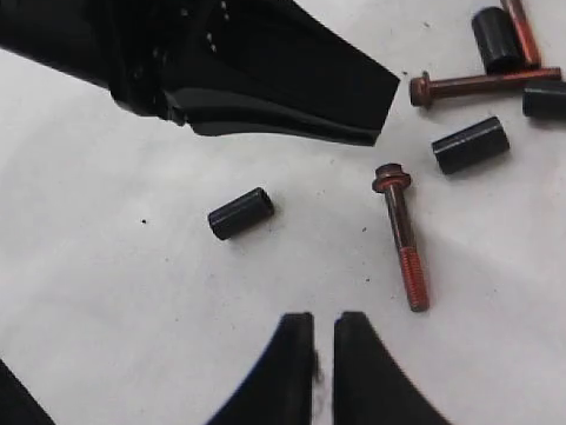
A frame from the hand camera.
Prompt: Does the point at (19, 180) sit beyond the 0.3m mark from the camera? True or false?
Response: True

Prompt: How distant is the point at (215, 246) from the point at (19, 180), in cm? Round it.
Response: 20cm

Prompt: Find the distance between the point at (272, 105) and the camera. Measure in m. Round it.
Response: 0.20m

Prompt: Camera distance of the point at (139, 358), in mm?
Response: 335mm

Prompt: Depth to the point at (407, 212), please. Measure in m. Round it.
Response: 0.29m

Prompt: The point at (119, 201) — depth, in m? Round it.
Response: 0.39m

